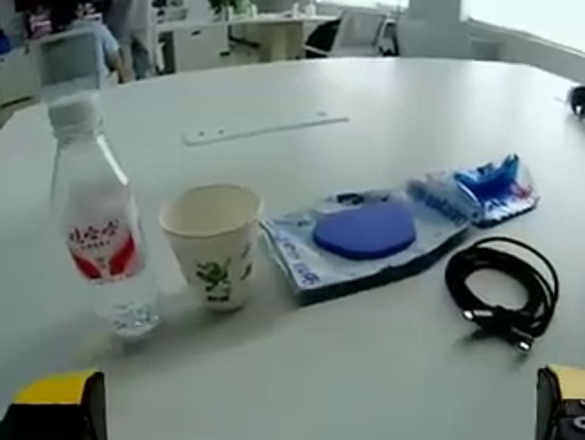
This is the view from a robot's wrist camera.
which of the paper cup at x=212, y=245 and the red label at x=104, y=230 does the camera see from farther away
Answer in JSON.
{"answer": "paper cup"}

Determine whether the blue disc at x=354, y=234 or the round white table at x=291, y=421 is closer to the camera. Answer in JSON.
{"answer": "round white table"}

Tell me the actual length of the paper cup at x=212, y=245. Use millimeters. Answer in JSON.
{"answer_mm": 90}

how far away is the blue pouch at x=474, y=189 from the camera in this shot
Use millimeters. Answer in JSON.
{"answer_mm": 418}

